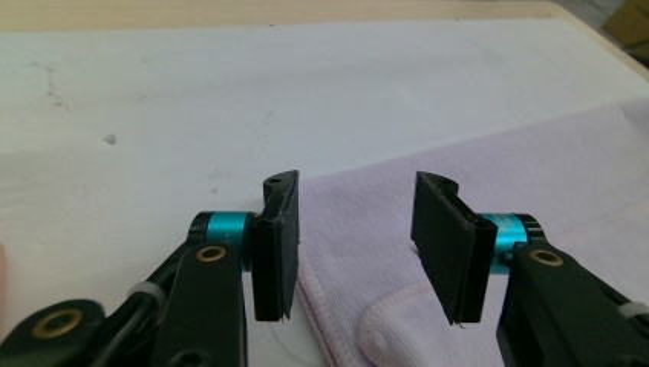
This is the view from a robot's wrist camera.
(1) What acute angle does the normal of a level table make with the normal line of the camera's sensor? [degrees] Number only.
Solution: 38
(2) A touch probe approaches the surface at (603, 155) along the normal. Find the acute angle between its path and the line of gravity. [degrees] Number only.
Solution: 0
